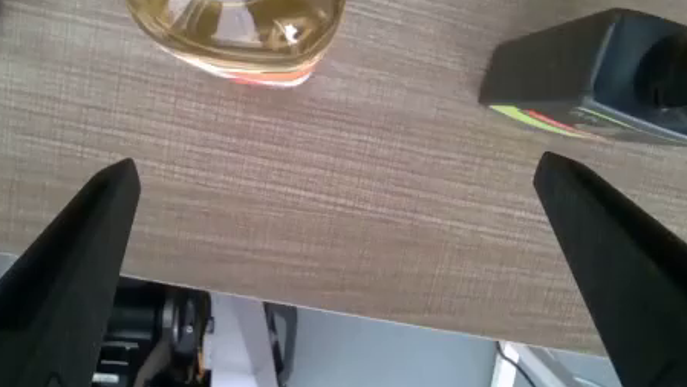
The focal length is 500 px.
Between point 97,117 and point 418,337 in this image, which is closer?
point 97,117

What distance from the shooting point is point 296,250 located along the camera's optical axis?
0.284 m

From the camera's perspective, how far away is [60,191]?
0.265 meters

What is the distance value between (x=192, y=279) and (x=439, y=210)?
147 mm

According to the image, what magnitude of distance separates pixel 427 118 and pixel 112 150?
0.175 meters

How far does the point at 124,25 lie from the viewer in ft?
0.844

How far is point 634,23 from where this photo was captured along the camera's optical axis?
188 millimetres

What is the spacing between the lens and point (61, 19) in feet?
0.832

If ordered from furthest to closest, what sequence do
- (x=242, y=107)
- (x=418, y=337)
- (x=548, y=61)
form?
(x=418, y=337), (x=242, y=107), (x=548, y=61)

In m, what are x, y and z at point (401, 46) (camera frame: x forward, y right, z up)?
(0.275, 0.031, 0.080)

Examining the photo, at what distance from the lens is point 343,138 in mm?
278

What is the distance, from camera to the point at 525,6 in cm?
27.9

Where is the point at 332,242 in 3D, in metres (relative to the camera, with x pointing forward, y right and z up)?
(0.286, -0.007, -0.028)

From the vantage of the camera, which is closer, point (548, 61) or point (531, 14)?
point (548, 61)

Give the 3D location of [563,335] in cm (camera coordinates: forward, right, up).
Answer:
(31.0, 13.1, -8.5)

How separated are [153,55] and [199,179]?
0.234 ft

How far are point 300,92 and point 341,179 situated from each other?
0.175 ft

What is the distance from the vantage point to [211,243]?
0.279m

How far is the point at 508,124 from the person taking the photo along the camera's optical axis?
0.288 m

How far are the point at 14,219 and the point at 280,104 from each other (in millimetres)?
164

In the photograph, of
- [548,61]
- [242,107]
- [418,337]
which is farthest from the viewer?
[418,337]

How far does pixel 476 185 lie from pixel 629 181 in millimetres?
88

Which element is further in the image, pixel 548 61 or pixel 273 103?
pixel 273 103
